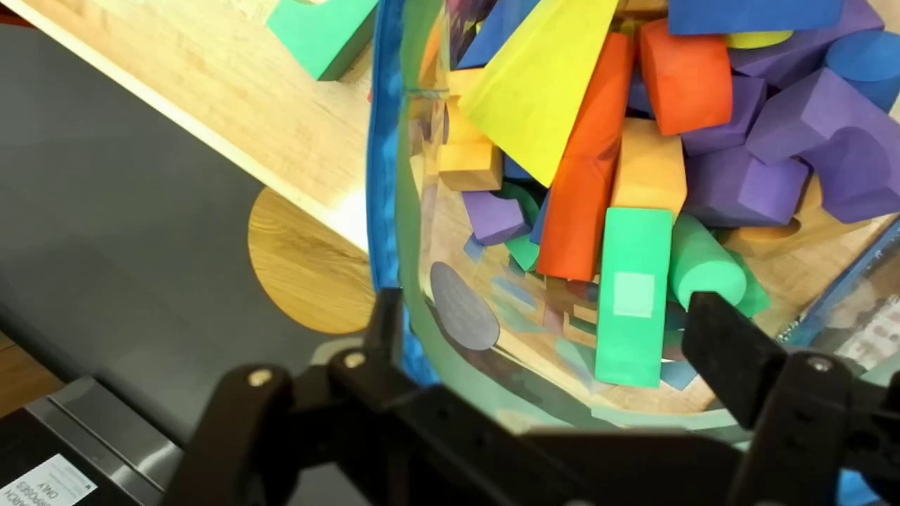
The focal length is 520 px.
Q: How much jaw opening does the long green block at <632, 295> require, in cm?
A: Roughly 3.7 centimetres.
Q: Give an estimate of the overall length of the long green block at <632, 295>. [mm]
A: Roughly 104 millimetres.
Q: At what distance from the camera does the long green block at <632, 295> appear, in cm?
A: Roughly 30.3 centimetres.
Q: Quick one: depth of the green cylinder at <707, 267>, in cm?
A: I'd estimate 29.0 centimetres.
